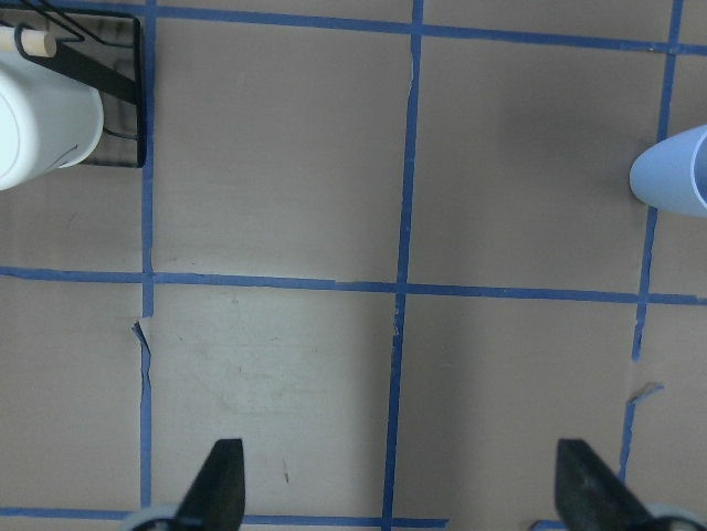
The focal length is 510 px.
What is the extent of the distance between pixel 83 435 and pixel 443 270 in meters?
0.387

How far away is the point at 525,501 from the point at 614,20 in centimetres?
48.0

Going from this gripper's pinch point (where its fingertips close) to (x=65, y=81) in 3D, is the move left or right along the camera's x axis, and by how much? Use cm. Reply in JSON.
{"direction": "left", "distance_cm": 21.3}

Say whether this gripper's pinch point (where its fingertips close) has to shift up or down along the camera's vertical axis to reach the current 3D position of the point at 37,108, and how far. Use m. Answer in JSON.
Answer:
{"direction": "up", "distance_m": 0.157}

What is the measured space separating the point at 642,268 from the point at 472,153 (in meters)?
0.205

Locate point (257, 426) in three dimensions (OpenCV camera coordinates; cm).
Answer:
(-9.7, 15.7, 50.7)

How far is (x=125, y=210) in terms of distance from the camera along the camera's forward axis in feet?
1.569

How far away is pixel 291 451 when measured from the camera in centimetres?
51.2

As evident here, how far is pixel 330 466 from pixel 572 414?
250 mm

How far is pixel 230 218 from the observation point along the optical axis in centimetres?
48.3

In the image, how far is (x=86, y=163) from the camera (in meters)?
0.469

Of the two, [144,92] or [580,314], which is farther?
[580,314]

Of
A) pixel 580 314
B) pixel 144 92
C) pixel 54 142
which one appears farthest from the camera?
pixel 580 314

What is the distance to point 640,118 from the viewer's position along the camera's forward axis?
489 millimetres

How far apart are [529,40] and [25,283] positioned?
52.4cm

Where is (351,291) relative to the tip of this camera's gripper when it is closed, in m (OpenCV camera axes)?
(-0.017, -0.034, 0.336)

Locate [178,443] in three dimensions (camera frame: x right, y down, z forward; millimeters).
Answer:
(-176, 173, 506)

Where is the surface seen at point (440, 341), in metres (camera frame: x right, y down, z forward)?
(0.083, 0.073, 0.505)

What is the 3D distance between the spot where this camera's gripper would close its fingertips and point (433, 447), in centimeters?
38.4

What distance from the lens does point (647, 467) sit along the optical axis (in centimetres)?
53.0

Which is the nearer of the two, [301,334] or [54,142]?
[54,142]

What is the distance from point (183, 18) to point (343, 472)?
45.7 centimetres

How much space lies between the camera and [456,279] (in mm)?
499

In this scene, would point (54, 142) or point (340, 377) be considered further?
point (340, 377)

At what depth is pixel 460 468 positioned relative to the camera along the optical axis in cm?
52.1

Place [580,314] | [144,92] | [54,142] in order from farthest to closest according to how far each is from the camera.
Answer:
[580,314]
[144,92]
[54,142]

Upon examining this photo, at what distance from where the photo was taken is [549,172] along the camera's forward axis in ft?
1.611
